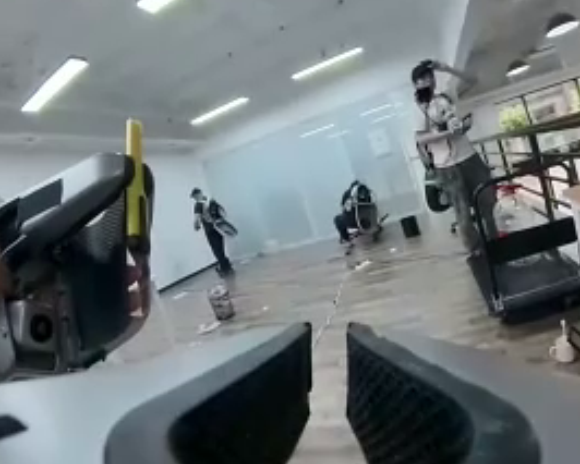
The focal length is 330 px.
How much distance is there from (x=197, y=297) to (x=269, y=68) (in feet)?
13.906

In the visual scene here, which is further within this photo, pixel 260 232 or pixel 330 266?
pixel 260 232

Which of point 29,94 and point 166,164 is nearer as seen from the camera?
point 29,94

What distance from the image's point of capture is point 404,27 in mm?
4823

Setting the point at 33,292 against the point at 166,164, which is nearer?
the point at 33,292

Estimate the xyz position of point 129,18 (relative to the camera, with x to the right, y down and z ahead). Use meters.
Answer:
(-2.075, -2.538, 3.383)

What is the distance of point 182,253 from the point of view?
6264 millimetres

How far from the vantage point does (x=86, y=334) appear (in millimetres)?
233

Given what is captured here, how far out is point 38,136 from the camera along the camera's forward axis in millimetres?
3899

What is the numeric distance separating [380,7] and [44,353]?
601.4cm

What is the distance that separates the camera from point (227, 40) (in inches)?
185.57

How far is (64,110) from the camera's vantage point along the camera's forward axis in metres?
4.270

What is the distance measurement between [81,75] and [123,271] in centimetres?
563.4

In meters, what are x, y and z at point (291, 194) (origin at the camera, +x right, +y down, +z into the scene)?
(0.014, -0.681, 6.126)

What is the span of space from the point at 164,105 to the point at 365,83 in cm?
396.3

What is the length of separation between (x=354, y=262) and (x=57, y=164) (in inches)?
189.22

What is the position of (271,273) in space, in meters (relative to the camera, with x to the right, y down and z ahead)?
(-0.277, 0.618, 4.973)

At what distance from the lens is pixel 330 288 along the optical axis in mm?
3455

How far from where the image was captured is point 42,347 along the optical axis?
0.205 m

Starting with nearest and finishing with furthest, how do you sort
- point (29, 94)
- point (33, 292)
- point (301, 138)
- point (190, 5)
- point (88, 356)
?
point (33, 292) < point (88, 356) < point (190, 5) < point (29, 94) < point (301, 138)

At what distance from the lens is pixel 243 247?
6.706 m

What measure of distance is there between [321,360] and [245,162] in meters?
4.876

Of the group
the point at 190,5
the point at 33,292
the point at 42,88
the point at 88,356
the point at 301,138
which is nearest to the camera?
the point at 33,292
